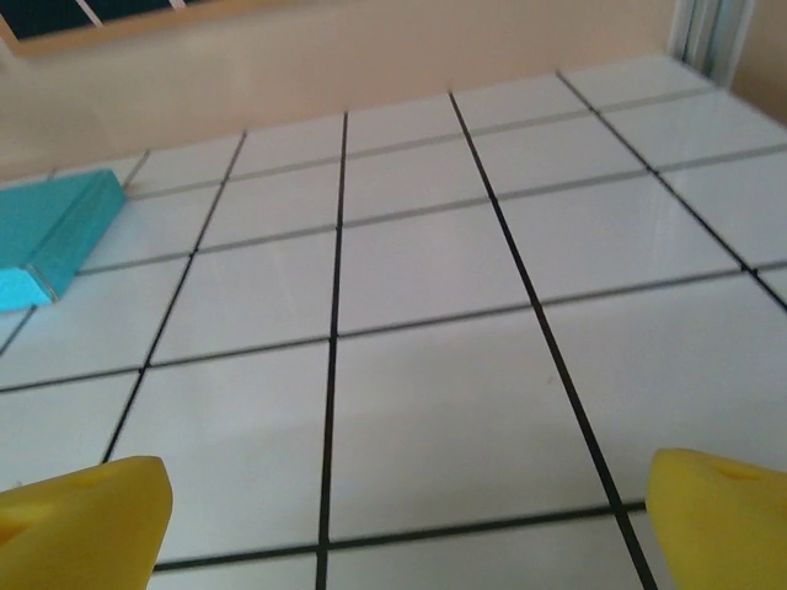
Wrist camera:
- Estimate the camera's range to the teal box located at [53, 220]. In inches, please. No need to be exact. Answer in a sentence.
- I'd say 13 in.
- Gripper needs to go left or right to reach the teal box? Tell me briefly.
- Should be left.
